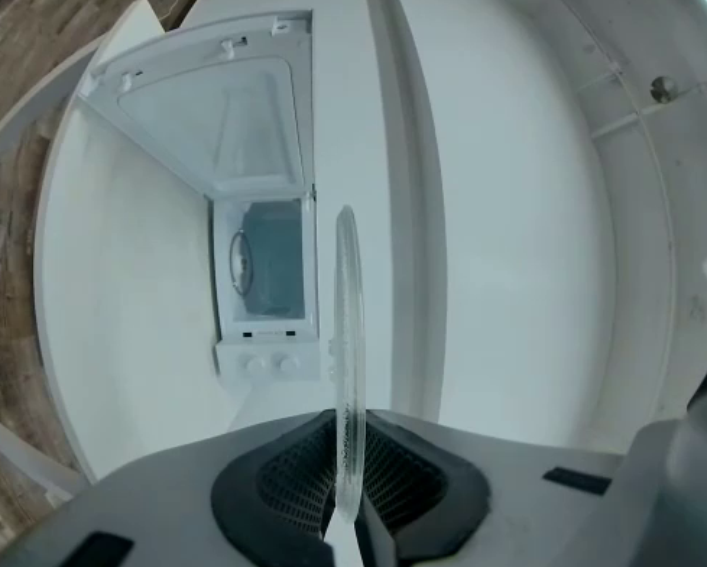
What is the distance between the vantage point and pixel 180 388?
11.74 inches

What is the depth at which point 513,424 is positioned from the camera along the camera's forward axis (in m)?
0.836

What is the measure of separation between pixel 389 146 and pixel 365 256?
1.727ft

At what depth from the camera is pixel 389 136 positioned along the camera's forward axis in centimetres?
91.0

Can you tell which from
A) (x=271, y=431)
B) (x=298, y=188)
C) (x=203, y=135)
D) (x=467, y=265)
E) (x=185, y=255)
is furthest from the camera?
(x=467, y=265)

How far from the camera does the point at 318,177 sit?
844 mm

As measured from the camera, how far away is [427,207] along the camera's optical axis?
890 mm

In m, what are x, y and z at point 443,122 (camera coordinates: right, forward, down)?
(0.377, 0.786, -0.684)

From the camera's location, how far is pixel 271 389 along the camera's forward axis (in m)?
0.753

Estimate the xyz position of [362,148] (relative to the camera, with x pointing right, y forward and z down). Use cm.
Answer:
(4.1, 88.3, -59.2)

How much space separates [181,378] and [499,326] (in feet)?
3.458

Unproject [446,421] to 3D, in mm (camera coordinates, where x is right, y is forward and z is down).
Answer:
(389, 763, 563)

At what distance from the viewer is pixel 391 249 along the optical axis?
2.926ft

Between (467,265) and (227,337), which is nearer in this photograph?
(227,337)

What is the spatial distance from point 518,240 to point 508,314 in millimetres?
329

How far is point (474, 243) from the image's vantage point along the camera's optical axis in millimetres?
793

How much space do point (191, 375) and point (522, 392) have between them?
1.305 meters

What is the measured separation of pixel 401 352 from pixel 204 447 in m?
0.899

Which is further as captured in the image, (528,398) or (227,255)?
(528,398)

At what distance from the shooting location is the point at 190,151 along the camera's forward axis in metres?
0.262

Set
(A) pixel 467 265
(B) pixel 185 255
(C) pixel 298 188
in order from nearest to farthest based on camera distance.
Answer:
(B) pixel 185 255, (C) pixel 298 188, (A) pixel 467 265

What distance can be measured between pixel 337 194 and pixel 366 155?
0.761 feet

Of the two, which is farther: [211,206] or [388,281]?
[388,281]
